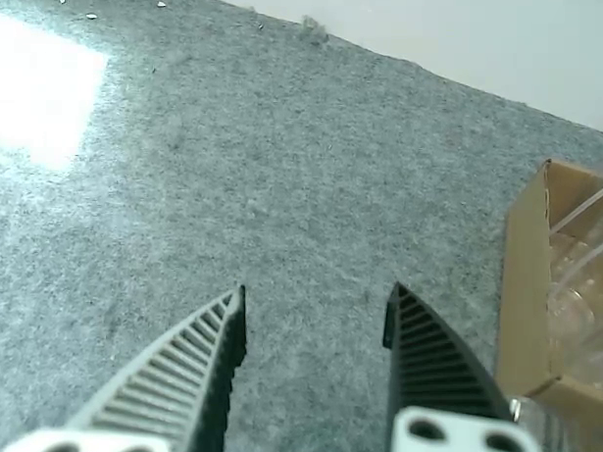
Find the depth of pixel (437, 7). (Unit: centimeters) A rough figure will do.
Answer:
38
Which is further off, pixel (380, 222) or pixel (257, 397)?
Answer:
pixel (380, 222)
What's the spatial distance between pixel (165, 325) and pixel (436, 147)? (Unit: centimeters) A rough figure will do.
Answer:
20
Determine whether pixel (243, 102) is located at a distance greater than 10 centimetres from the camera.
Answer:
Yes
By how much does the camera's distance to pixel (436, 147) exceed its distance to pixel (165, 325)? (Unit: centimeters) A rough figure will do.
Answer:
8
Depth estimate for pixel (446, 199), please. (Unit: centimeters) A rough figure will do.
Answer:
26
